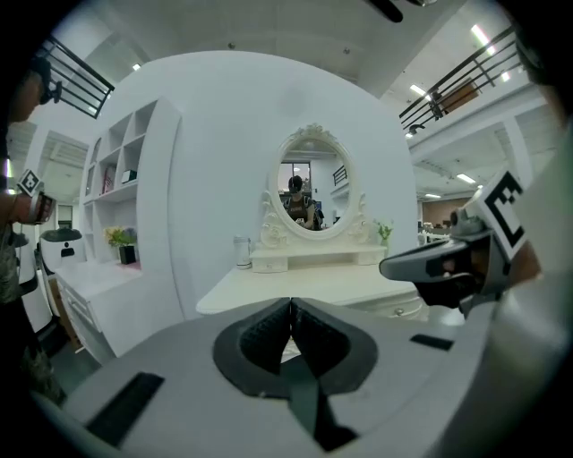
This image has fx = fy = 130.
Prompt: Is the spot at pixel (350, 263) at less than 170 centimetres from the camera?
[1] No [2] Yes
Response: [2] Yes

Prompt: Does the spot at pixel (346, 243) lie beyond 200 centimetres of the camera?
[1] No [2] Yes
Response: [1] No

Prompt: What's the distance from my viewpoint to the spot at pixel (389, 223)?
[1] 119.0 centimetres [2] 22.6 centimetres [3] 68.4 centimetres [4] 39.3 centimetres
Response: [3] 68.4 centimetres

Prompt: camera to the spot at pixel (286, 269) longer than camera to the spot at pixel (389, 243)?
[1] No [2] Yes
Response: [1] No

Prompt: is the spot at pixel (390, 249) closer than 37 centimetres to the camera
[1] Yes [2] No
Response: [2] No

